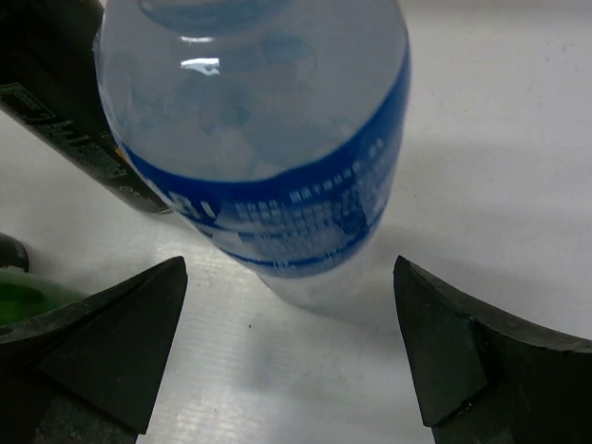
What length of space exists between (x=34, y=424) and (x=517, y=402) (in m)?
0.088

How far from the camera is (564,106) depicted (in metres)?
0.228

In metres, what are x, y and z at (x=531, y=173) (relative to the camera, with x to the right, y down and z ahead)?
(0.140, -0.029, 0.218)

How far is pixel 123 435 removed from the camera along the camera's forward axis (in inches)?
3.95

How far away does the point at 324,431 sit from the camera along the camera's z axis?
190 mm

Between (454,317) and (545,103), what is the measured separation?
21.1cm

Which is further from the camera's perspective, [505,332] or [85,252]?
[85,252]

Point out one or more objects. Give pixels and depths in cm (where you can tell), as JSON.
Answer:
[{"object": "water bottle", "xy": [265, 139]}, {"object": "green glass bottle", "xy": [18, 301]}, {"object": "dark can", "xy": [56, 101], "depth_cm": 13.6}]

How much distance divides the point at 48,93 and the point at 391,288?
180 mm

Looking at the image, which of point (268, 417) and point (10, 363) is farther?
point (268, 417)

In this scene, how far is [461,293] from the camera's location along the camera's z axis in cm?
10.4

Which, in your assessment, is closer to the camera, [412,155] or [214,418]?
[214,418]

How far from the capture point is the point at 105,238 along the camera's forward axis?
0.788ft

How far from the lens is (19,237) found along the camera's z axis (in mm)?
248

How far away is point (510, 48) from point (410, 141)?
3.82 inches

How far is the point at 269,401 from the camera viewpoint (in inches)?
7.79

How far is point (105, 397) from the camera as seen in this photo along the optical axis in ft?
0.299

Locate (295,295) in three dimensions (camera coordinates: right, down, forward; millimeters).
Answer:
(-1, 42, 212)
